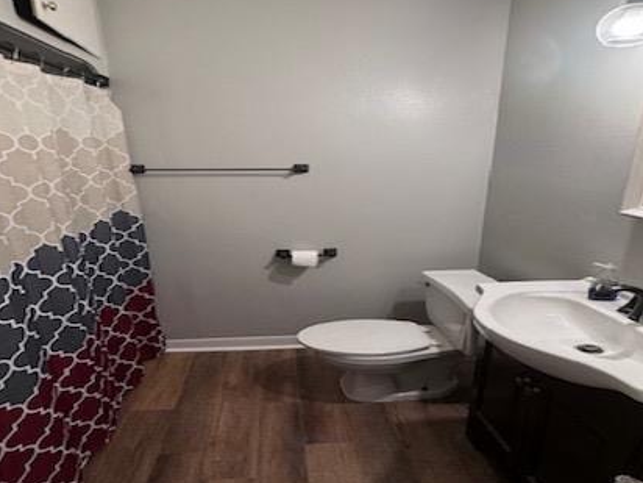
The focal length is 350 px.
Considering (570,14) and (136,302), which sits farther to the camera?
(136,302)

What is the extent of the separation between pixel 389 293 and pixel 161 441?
4.73ft

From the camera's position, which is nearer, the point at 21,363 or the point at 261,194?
the point at 21,363

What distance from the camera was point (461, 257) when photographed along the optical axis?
2.18m

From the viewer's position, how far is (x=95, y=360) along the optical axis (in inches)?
60.2

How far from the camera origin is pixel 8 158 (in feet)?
3.46

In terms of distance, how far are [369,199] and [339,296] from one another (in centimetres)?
65

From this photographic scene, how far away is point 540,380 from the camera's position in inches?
45.4

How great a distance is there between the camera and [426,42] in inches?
70.2

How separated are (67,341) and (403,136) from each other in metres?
1.82

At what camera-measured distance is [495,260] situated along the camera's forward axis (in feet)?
6.61

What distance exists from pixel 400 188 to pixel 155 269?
1.54 metres

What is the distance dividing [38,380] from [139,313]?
0.80 m

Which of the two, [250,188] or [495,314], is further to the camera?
[250,188]

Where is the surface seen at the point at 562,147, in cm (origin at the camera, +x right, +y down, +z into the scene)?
(105, -41, 149)

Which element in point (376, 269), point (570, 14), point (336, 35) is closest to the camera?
point (570, 14)

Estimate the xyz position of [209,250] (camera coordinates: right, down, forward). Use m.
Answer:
(-0.67, 0.05, 2.07)

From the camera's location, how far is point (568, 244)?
4.87 ft

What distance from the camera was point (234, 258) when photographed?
6.90 ft

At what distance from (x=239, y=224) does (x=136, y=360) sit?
936 millimetres

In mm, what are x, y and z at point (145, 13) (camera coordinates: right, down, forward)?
(-879, -1148, 1679)

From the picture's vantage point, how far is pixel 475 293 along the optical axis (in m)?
1.68

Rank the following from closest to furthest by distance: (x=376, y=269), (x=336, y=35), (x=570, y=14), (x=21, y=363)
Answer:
(x=21, y=363) → (x=570, y=14) → (x=336, y=35) → (x=376, y=269)
